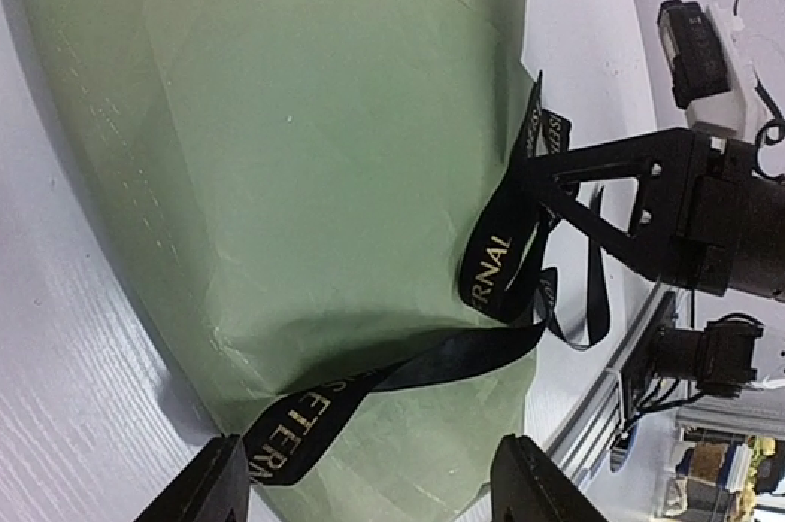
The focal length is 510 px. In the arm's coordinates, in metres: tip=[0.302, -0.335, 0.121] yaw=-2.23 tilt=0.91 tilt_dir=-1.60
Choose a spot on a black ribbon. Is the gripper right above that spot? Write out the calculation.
Black ribbon: at (503, 282)
Where the gripper would land: (185, 364)
Error right in the image ≈ 0.151 m
Error up in the image ≈ 0.019 m
Image right, in the arm's axes = (cos(yaw), sin(yaw)) = (cos(-2.23), sin(-2.23)) = (-0.612, -0.790)
Image up, in the arm's axes = (-sin(yaw), cos(yaw)) = (0.790, -0.612)
Move = error right · image right + error up · image up = 0.151 · (-0.612, -0.790) + 0.019 · (0.790, -0.612) = (-0.077, -0.131) m
New position = tip + move = (0.302, -0.335) + (-0.077, -0.131) = (0.225, -0.466) m
Length of the move = √((-0.077)² + (-0.131)²) = 0.152 m
Lined up (within 0.02 m)? 0.152 ≥ 0.02, so no
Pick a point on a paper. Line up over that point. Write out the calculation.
Paper: at (288, 114)
Where the gripper would land: (185, 364)
Error right in the image ≈ 0.020 m
Error up in the image ≈ 0.082 m
Image right, in the arm's axes = (cos(yaw), sin(yaw)) = (cos(-2.23), sin(-2.23)) = (-0.612, -0.790)
Image up, in the arm's axes = (-sin(yaw), cos(yaw)) = (0.790, -0.612)
Move = error right · image right + error up · image up = 0.020 · (-0.612, -0.790) + 0.082 · (0.790, -0.612) = (0.053, -0.066) m
New position = tip + move = (0.302, -0.335) + (0.053, -0.066) = (0.355, -0.401) m
Length of the move = √(0.053² + (-0.066)²) = 0.085 m
Lined up before moving (within 0.02 m)? 0.085 ≥ 0.02, so no
